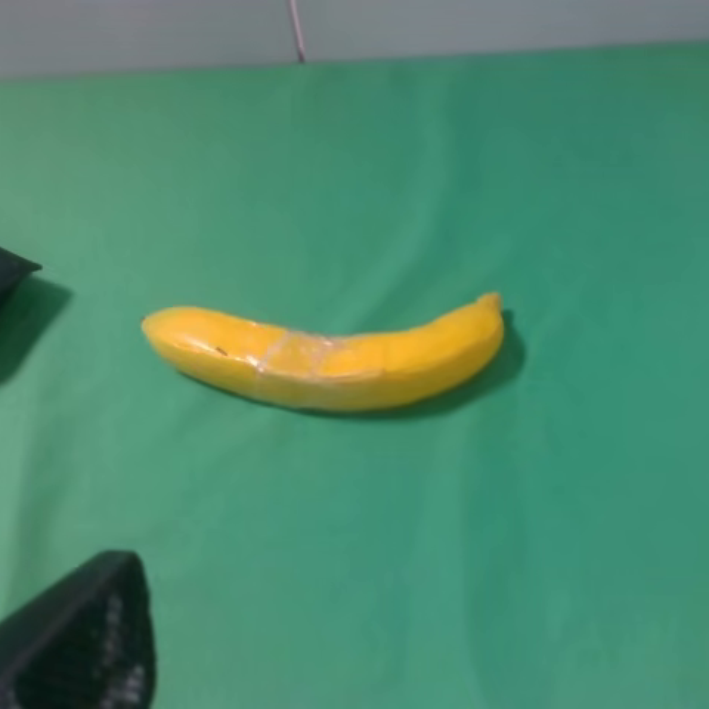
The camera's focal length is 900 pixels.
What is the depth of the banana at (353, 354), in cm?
45.8
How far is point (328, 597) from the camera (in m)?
0.393
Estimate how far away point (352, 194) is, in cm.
56.6
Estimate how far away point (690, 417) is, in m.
0.451
